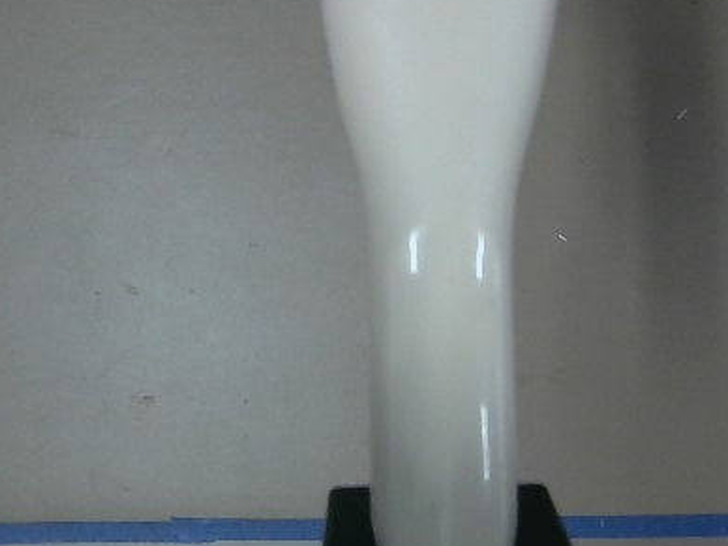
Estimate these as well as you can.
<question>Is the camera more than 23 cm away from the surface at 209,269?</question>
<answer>Yes</answer>
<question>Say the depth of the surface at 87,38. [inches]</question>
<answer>About 12.4 in</answer>
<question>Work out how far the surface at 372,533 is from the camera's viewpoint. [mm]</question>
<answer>About 143 mm</answer>
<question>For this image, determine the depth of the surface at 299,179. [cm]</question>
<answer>About 32.4 cm</answer>
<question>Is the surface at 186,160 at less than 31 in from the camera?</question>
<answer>Yes</answer>
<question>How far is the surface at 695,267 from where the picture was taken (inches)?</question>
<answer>About 12.7 in</answer>
